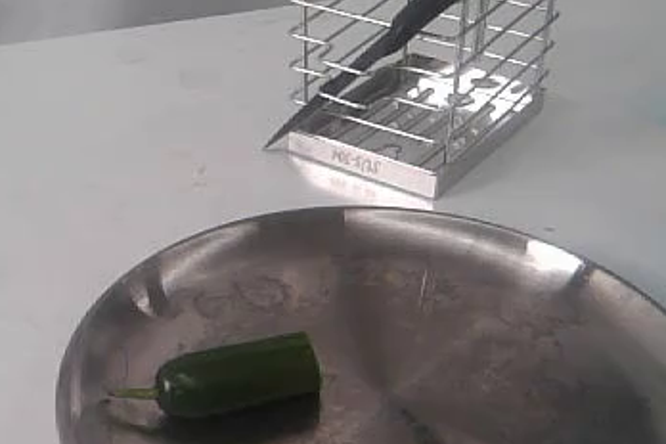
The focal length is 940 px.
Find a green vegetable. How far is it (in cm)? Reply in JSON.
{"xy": [234, 377], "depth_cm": 35.6}
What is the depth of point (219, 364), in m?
0.358
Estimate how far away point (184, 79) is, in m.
0.671
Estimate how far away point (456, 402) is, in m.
0.374
